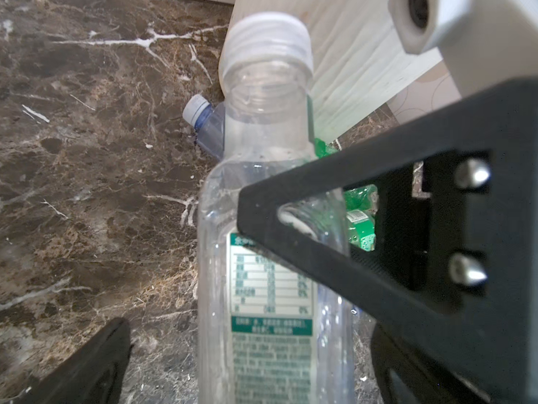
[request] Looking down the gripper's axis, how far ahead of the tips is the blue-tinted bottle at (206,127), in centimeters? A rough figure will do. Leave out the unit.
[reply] 20
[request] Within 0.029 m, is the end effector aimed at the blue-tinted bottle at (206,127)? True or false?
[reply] false
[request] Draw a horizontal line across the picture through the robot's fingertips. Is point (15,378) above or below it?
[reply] below
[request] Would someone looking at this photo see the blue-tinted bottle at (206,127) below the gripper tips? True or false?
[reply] false
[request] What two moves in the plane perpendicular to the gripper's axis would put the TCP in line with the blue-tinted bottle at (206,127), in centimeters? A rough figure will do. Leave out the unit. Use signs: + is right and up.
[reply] (-4, 3)
